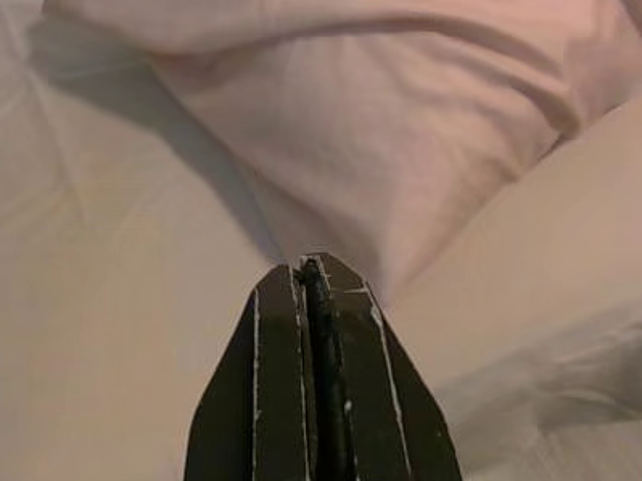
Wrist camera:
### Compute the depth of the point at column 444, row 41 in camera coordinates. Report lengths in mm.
370

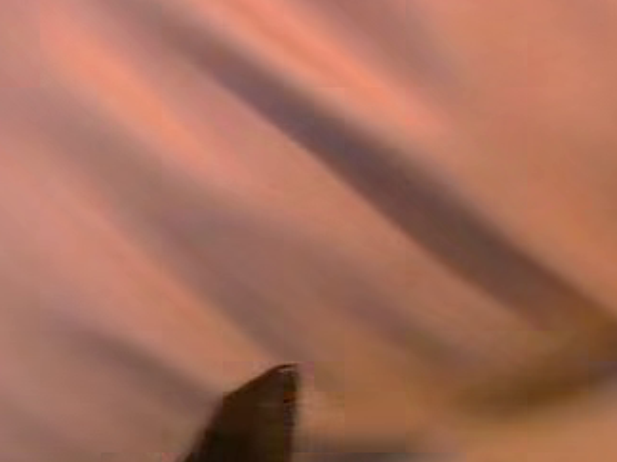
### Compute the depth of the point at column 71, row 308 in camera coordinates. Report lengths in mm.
118

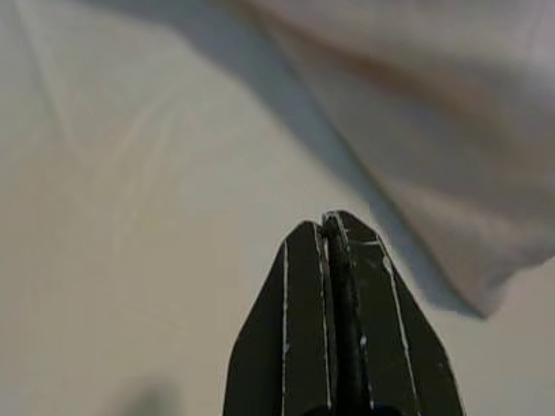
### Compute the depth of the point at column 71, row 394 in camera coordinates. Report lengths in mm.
214

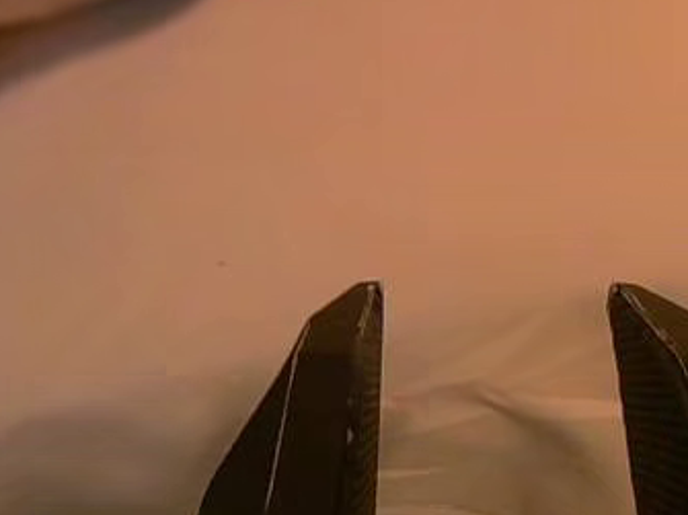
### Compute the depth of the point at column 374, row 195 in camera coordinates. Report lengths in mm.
214

